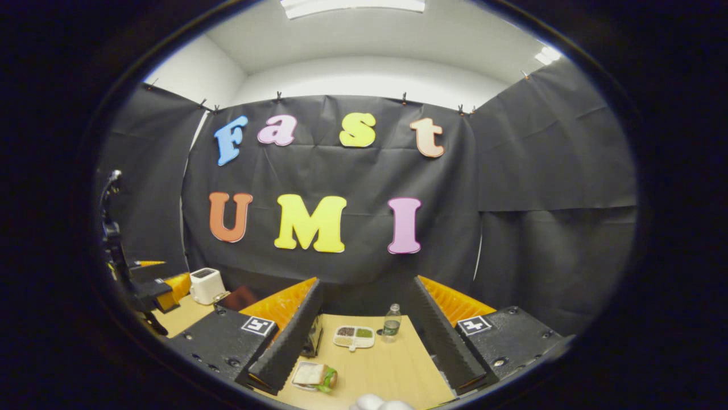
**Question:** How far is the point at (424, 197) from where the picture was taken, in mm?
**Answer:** It's roughly 804 millimeters from the lens.

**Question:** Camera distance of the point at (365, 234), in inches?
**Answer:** That's 31.4 inches.

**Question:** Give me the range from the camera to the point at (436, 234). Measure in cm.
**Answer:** It's 80.6 centimeters away.

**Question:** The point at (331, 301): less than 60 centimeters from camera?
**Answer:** no

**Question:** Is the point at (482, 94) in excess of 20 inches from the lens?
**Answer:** yes

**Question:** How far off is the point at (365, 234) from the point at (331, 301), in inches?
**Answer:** Around 16.0 inches, point to point.

